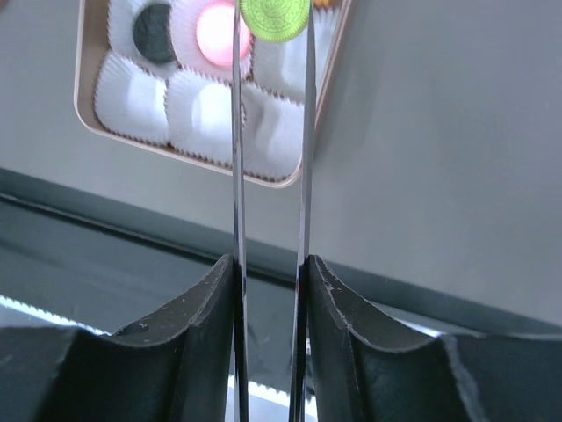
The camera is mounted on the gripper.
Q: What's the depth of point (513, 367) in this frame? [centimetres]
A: Approximately 3.2 cm.
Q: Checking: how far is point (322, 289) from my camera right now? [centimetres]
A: About 10.1 cm.
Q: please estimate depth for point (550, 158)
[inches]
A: Around 9.9 in.
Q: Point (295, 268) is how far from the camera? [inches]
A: About 12.9 in.
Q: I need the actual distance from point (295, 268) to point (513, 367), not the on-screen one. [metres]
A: About 0.299 m, straight-line.
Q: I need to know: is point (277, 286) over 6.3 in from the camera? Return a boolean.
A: true
